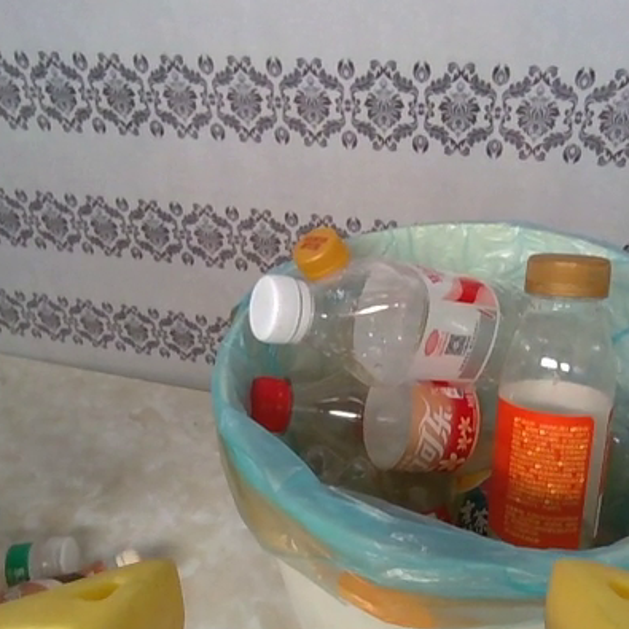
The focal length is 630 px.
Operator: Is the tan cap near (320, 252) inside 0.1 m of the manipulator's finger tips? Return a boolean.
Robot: False
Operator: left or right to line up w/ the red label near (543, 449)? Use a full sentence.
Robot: Relative to the gripper, the red label near (543, 449) is on the right.
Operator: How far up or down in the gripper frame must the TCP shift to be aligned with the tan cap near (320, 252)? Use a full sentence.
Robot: The TCP, moving up or down in the tool frame to center on the tan cap near (320, 252), needs to go 3.0 cm down.
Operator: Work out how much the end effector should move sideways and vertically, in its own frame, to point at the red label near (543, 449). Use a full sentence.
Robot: The in-plane displacement from the gripper axis to the red label near (543, 449) amounts to 8.9 cm right and 10.4 cm down.
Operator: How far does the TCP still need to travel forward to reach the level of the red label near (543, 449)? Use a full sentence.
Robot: For the fingertips to be even with the red label near (543, 449), the arm must advance 18.7 cm.
